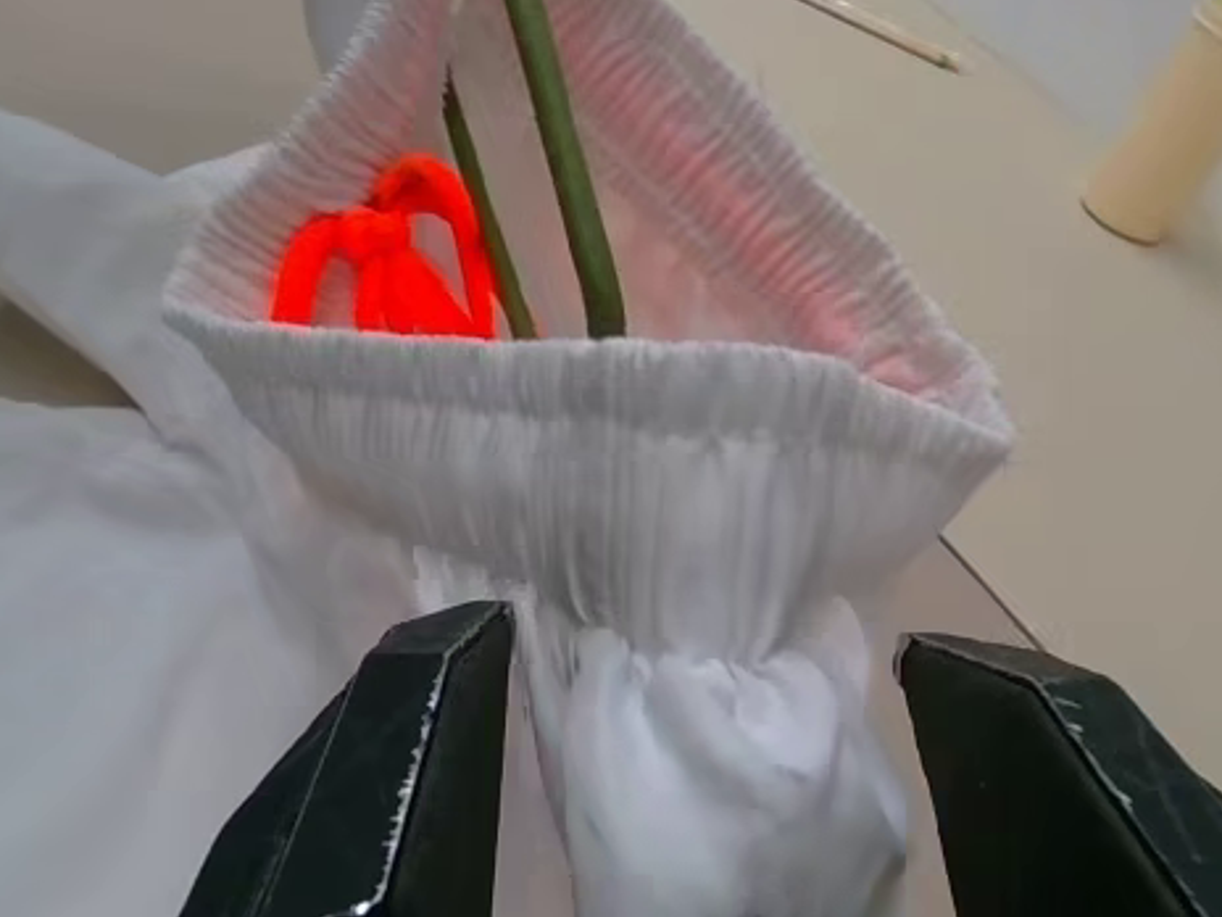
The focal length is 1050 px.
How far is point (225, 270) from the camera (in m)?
0.133
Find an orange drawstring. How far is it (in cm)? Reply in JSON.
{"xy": [404, 296], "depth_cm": 13.9}
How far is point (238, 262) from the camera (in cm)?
13.4
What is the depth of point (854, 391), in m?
0.090
